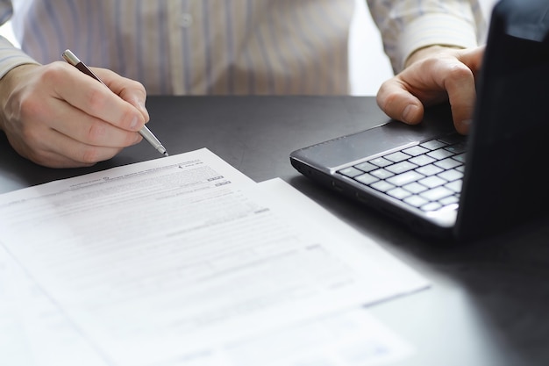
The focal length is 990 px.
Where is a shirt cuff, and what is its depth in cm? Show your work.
Position in the image: (436, 34)
Opposite edges: (398, 42), (475, 27)
Size in the image = √((475 − 398)² + (42 − 27)²) = 78 px
Physical size ≈ 8.9 cm
Depth = focal length × physical size / size in the image = 990 × 8.9 / 78 = 113.0 cm
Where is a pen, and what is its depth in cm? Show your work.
Position in the image: (91, 74)
Opposite edges: (65, 50), (167, 155)
Size in the image = √((167 − 65)² + (155 − 50)²) = 146 px
Physical size ≈ 13.3 cm
Depth = focal length × physical size / size in the image = 990 × 13.3 / 146 = 90.2 cm
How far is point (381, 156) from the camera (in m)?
0.845
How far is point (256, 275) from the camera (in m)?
0.713
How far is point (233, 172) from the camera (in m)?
0.868
